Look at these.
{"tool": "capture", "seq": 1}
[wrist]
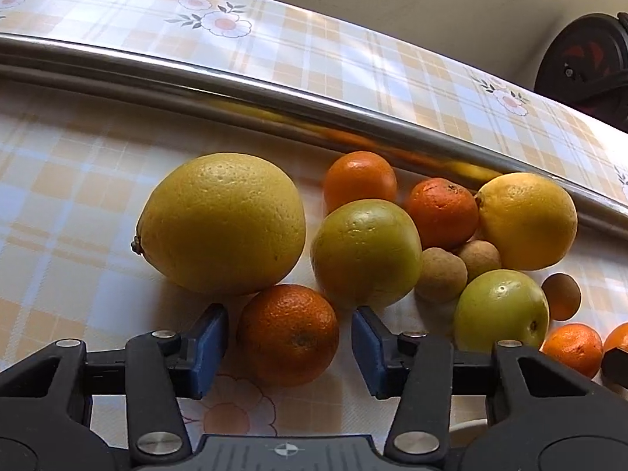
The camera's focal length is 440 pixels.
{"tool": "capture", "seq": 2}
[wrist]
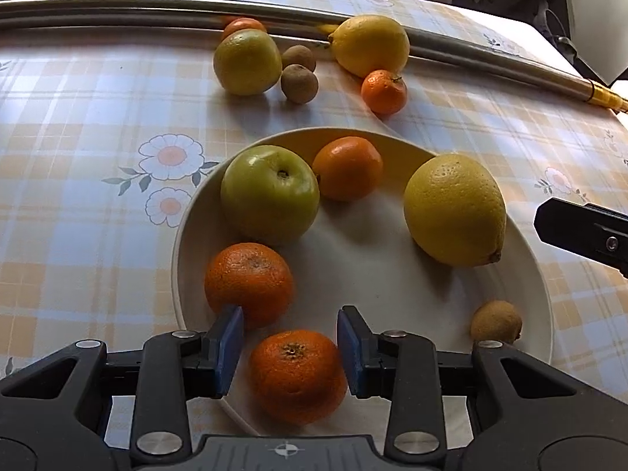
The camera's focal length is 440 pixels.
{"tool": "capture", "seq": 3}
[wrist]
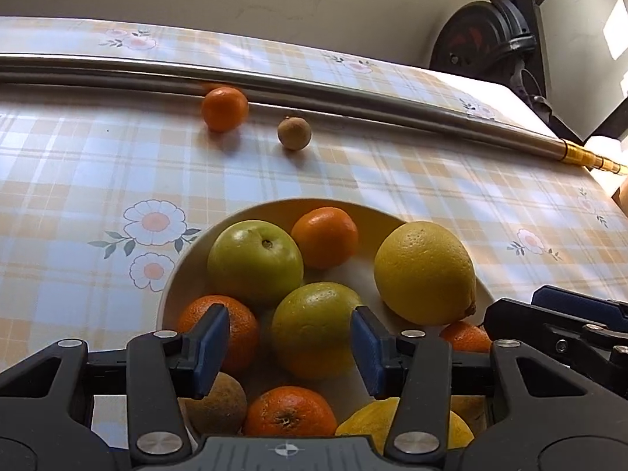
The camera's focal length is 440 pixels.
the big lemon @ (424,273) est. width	2.2 inches
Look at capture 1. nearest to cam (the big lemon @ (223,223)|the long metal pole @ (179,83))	the big lemon
